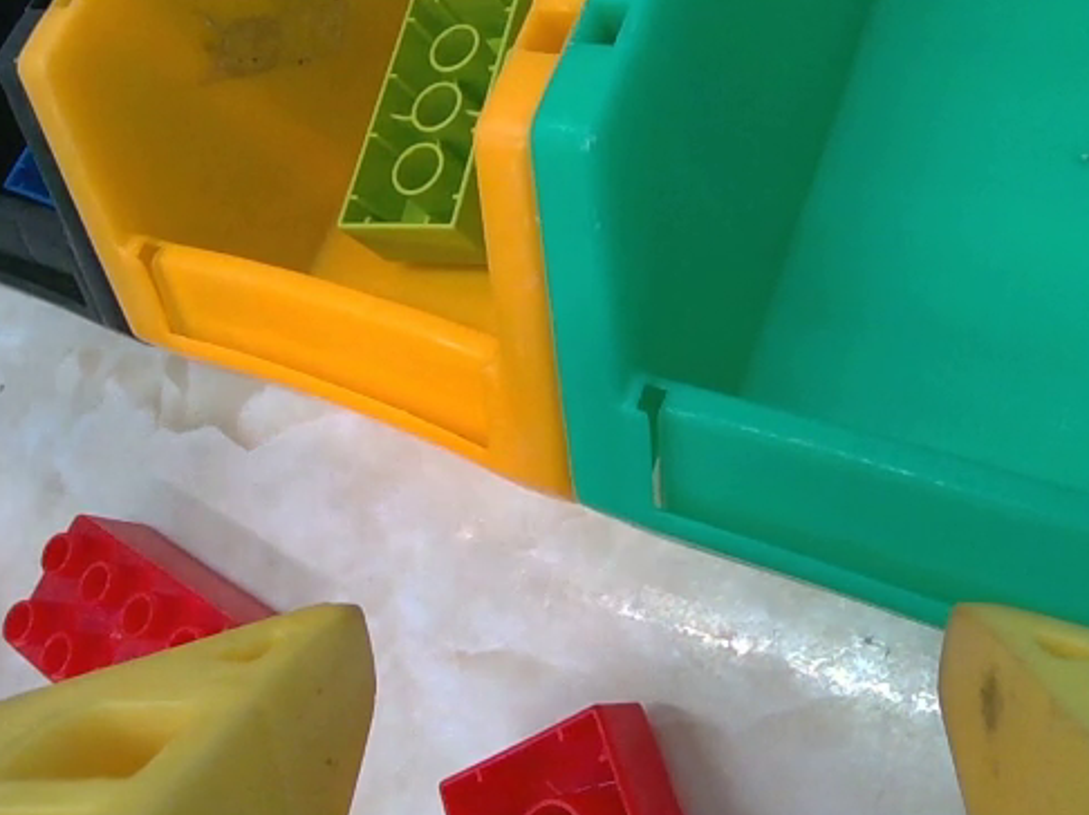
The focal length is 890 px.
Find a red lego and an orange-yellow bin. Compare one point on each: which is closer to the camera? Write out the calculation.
Red lego: at (590, 782), depth: about 14.0 cm
Orange-yellow bin: at (200, 126), depth: about 19.2 cm
Comparison: 14.0 < 19.2
Closer: red lego
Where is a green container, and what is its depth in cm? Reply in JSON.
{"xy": [953, 133], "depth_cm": 17.3}
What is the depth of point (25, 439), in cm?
25.1
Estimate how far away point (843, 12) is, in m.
0.176
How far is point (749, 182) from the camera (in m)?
0.151
